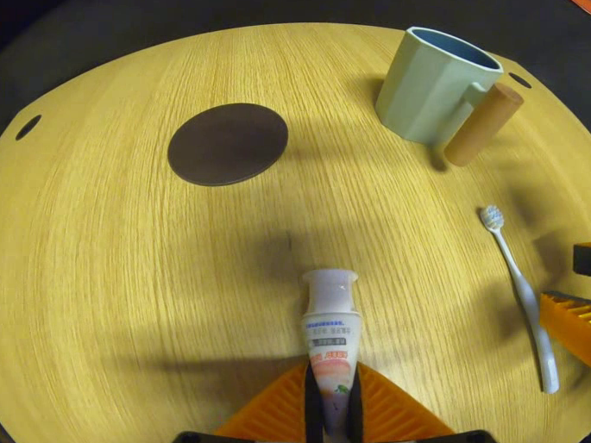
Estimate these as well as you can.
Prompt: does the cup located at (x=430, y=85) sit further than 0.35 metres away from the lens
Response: no

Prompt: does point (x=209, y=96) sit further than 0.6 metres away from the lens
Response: no

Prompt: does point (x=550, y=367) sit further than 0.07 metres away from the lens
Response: yes

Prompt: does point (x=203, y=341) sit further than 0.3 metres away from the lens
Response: no

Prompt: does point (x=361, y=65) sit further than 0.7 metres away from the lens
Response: no

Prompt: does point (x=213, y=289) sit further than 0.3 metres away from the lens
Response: no

